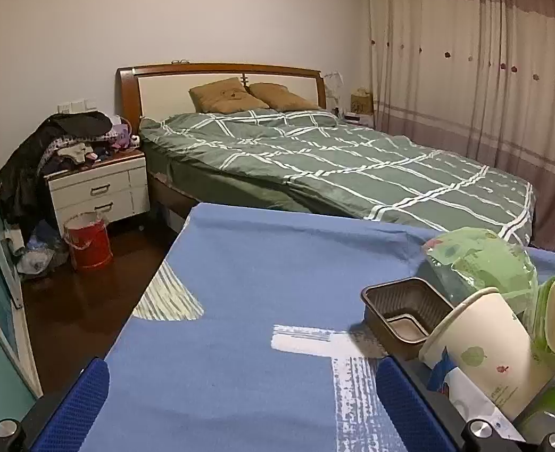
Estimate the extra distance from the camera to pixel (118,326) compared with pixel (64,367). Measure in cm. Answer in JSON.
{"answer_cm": 23.5}

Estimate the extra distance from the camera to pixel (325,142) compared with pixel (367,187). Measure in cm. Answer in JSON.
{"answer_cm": 68.2}

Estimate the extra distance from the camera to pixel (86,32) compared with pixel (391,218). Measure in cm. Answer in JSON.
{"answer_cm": 65.8}

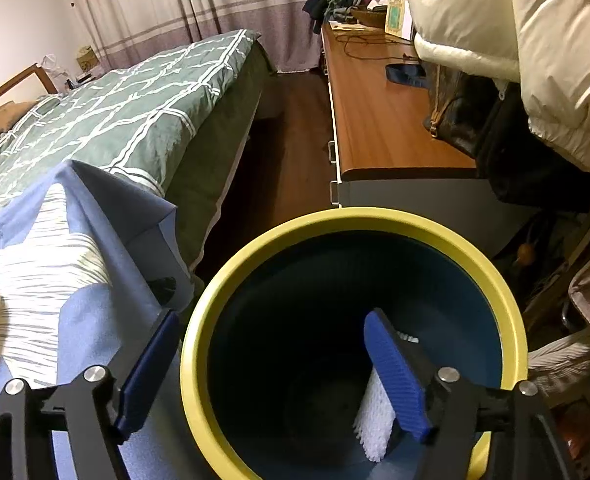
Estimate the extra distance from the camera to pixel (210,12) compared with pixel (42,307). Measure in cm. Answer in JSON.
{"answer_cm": 187.1}

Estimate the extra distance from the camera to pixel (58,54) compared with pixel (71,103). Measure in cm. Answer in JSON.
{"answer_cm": 50.2}

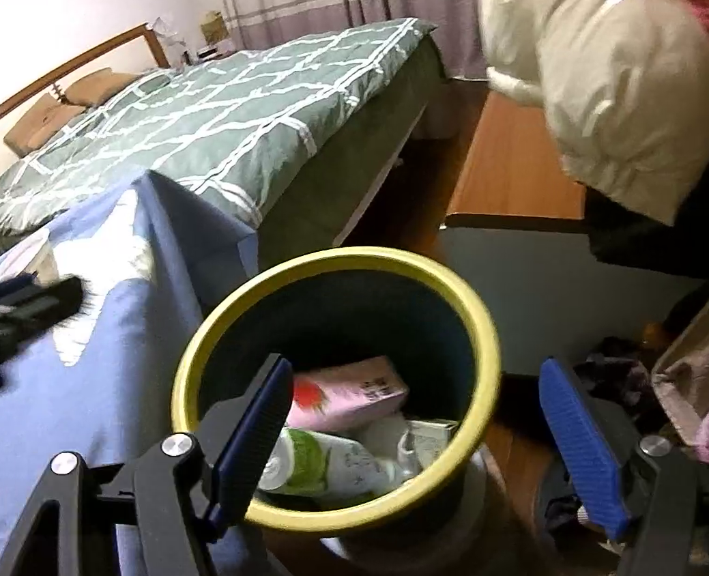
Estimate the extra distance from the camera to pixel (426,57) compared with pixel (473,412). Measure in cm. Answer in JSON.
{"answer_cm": 150.2}

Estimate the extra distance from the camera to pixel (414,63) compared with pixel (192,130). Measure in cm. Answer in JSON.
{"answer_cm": 38.7}

